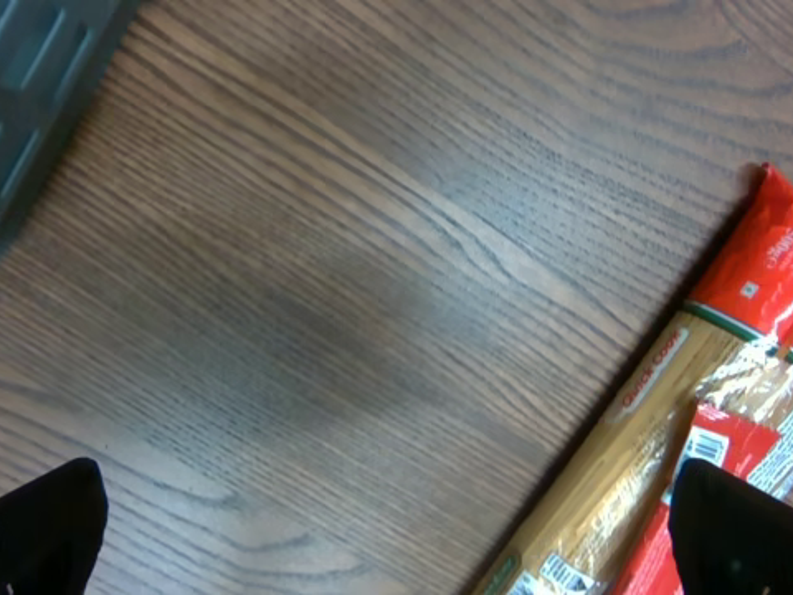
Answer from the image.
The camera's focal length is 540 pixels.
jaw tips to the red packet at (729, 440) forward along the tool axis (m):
0.091
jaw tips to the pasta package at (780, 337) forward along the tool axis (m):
0.110
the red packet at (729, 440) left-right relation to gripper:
right
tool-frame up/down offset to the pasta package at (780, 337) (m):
down by 0.033
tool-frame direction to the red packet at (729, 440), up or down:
down
